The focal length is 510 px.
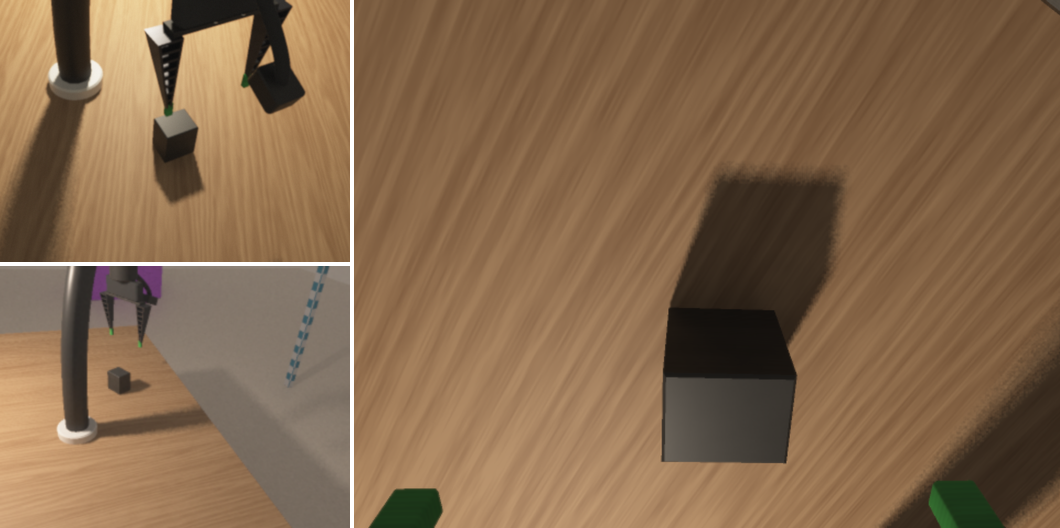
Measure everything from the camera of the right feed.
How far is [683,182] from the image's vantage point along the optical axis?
0.223m

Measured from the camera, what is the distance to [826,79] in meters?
0.210

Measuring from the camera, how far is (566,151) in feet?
0.712

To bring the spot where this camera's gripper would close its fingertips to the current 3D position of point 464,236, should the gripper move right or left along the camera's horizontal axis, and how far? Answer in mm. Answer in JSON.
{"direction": "left", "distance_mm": 105}

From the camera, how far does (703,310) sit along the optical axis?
0.241 meters

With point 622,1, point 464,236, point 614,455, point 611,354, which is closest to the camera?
point 622,1

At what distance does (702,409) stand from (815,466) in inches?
4.70

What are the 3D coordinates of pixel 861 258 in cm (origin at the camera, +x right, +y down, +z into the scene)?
(7.2, -0.2, 23.8)

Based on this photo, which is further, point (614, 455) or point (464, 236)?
point (614, 455)

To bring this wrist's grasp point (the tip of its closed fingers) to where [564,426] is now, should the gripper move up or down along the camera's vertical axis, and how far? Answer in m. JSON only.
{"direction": "down", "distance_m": 0.035}

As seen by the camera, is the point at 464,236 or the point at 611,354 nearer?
the point at 464,236

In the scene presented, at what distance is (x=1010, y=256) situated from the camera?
0.240 m

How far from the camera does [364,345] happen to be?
0.246 m

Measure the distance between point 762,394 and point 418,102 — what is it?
0.594 ft

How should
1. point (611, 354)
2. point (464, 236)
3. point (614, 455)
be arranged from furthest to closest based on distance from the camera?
point (614, 455) > point (611, 354) > point (464, 236)

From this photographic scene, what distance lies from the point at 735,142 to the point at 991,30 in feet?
0.364

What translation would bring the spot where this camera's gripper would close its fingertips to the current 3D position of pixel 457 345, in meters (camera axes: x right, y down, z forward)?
(-0.117, -0.010, 0.138)

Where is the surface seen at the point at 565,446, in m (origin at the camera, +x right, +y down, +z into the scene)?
(-0.075, 0.097, 0.271)

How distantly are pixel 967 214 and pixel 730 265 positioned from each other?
110 mm

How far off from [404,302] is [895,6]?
24.9 cm

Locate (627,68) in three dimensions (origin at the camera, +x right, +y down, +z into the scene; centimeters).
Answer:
(-3.2, -7.9, 20.6)

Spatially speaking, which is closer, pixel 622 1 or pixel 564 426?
pixel 622 1

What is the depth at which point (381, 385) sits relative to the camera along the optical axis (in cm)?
25.4

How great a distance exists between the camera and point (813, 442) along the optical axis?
0.902 feet

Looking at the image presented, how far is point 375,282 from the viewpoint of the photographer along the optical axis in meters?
0.235

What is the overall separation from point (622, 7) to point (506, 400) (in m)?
0.192

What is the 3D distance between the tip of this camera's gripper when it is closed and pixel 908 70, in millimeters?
185
